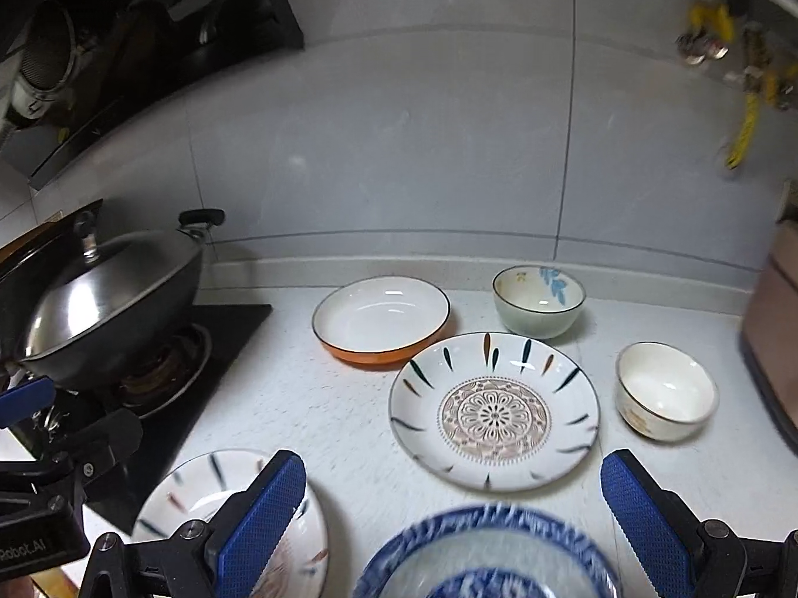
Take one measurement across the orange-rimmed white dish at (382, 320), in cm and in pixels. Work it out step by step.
True size ~ 16.9 cm
Edges: (311, 321), (447, 321)
Size in the image = 447 - 311 = 136 px
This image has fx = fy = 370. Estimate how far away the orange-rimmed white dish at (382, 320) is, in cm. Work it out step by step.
Depth = focal length * true size / size in the image = 370 * 16.9 / 136 = 46.0 cm
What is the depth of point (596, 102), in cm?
38.8
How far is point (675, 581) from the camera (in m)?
0.060
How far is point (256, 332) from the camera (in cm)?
45.4
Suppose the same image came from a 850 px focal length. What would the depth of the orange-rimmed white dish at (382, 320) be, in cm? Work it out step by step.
Depth = focal length * true size / size in the image = 850 * 16.9 / 136 = 105.6 cm
